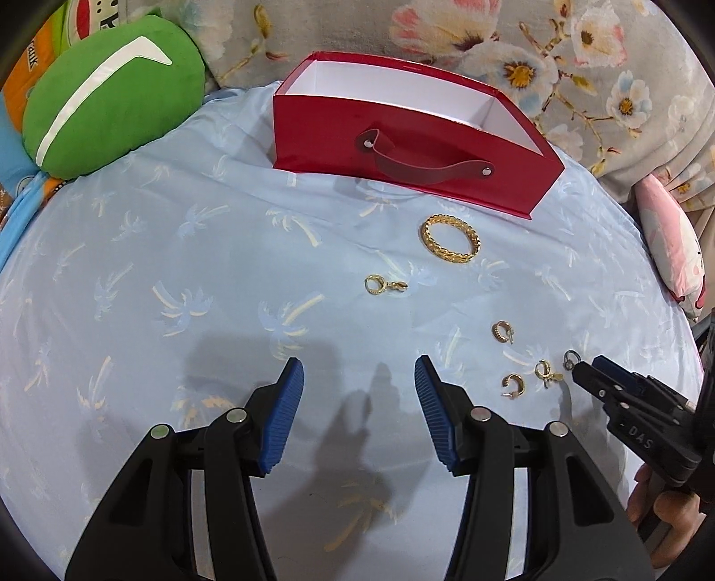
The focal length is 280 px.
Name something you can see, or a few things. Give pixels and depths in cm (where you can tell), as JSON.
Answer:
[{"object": "pearl earring", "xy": [546, 372], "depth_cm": 17.8}, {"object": "small gold charm", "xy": [385, 284], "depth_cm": 20.2}, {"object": "green cushion", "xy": [107, 94]}, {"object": "pink pillow", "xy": [670, 242]}, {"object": "gold bangle", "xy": [449, 237]}, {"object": "open red box", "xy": [403, 135], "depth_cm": 23.2}]

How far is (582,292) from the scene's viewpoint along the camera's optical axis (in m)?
0.247

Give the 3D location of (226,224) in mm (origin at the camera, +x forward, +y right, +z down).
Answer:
(211, -111, -56)

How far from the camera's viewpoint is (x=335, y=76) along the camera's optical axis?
0.360 metres

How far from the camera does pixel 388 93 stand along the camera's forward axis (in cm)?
38.6

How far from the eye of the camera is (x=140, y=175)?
0.242m

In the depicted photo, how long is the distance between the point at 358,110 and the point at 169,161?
244 mm

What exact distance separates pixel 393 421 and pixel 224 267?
0.515 ft

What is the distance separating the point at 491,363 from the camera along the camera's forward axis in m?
0.176

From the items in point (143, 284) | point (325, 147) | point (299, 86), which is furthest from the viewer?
point (299, 86)

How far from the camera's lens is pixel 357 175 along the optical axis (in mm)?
279

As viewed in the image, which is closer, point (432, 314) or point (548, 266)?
point (432, 314)

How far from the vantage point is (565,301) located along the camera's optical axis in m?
0.231

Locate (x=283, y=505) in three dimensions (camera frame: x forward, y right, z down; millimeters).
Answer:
(107, -39, 112)

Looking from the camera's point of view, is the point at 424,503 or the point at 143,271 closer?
the point at 424,503

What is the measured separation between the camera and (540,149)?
10.64 inches

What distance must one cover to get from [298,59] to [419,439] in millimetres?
559

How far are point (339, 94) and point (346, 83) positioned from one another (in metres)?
0.025
